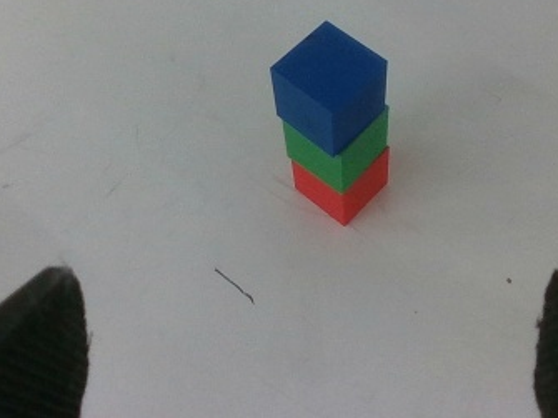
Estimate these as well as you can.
Prompt: The blue cube @ (x=330, y=75) is to the right of the end effector, true? (yes/no)
Response: yes

Prompt: How far is it from the fingertips to the green cube @ (x=337, y=169)?
Response: 364mm

Prompt: How far should the end effector advance along its axis to be level with the blue cube @ (x=330, y=75)?
Response: 321mm

